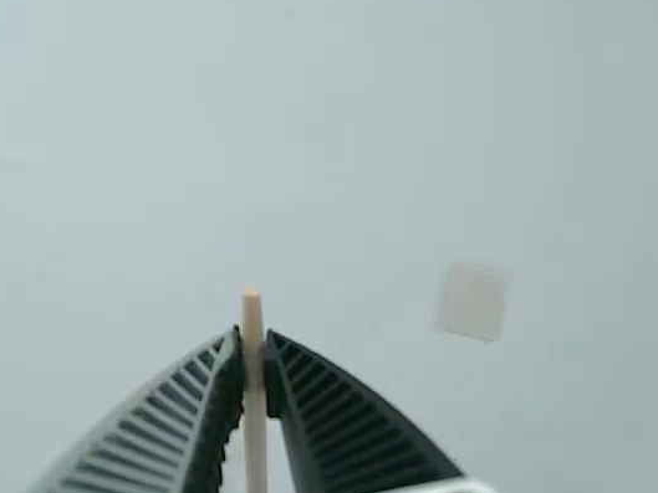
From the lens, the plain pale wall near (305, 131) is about 16.7 inches away.
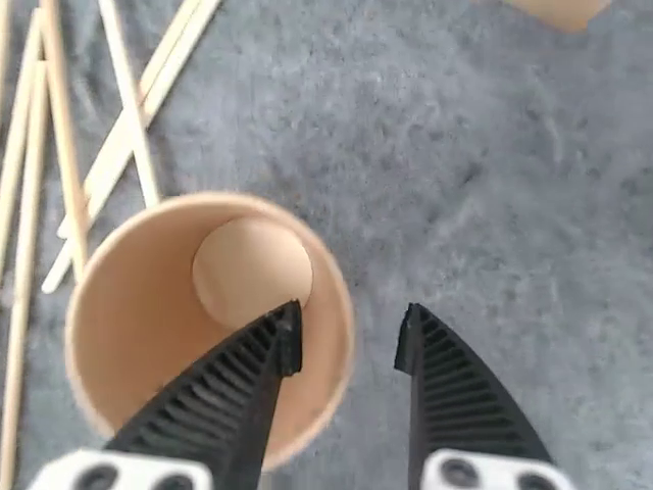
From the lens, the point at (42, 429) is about 8.4 inches away.
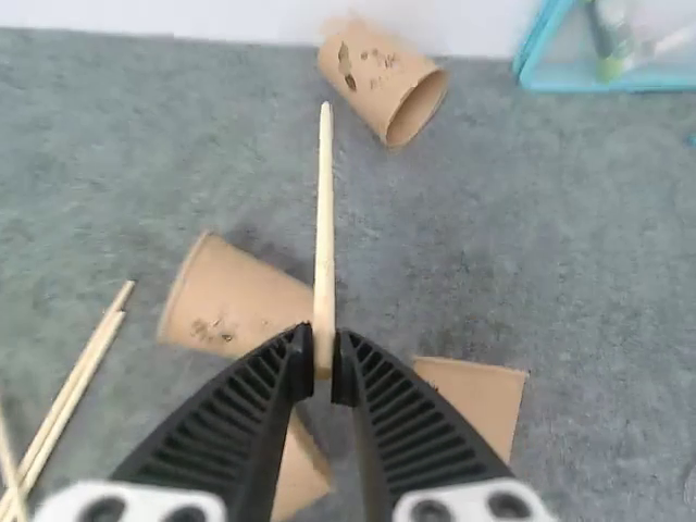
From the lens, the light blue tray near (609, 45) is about 17.2 inches away.
